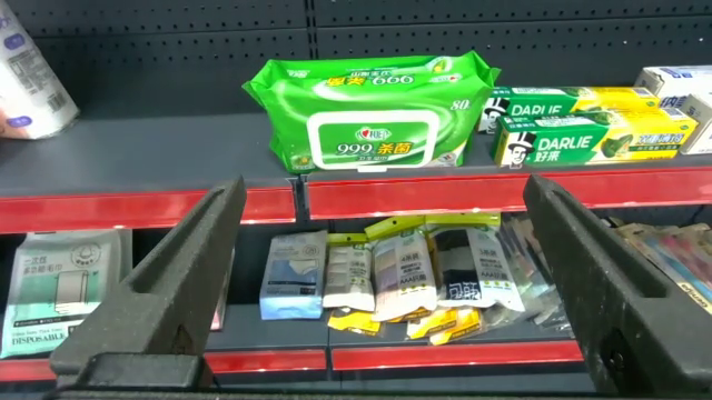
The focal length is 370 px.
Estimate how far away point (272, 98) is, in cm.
30.1
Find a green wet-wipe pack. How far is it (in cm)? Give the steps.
Position in the image: (372, 115)
Edge pixels: (271, 117), (482, 109)
Apparent size = sqrt((482 - 271)**2 + (117 - 109)**2) = 211 px
Real size ~ 18.3 cm
Distance from the camera = focal length * real size / apparent size = 370 * 18.3 / 211 = 32.1 cm
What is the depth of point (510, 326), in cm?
71.5
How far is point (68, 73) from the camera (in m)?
0.57
